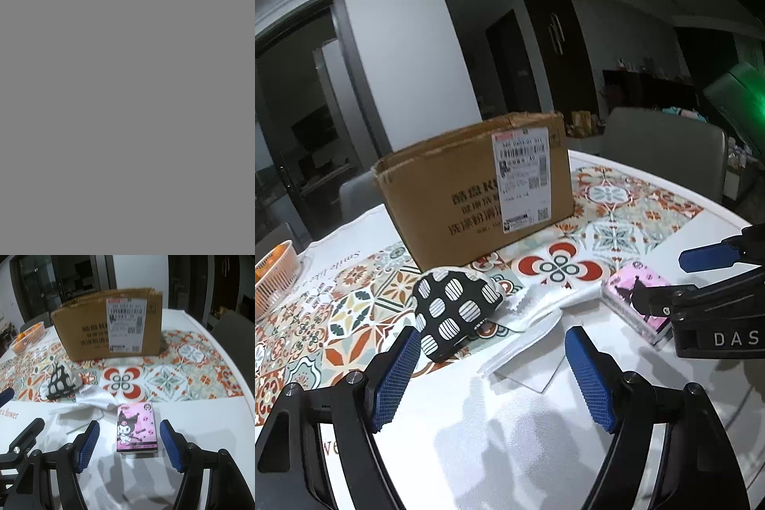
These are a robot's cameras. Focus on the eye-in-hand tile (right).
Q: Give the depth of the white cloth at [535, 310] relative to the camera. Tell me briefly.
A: 0.228 meters, roughly.
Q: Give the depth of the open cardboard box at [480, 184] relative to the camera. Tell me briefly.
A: 0.261 meters, roughly.
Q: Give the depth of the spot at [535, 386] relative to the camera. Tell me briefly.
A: 0.169 meters, roughly.
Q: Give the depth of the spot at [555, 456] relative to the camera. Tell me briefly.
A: 0.121 meters, roughly.
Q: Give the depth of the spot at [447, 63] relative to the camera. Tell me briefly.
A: 1.085 meters, roughly.
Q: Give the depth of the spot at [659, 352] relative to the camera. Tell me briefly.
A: 0.164 meters, roughly.
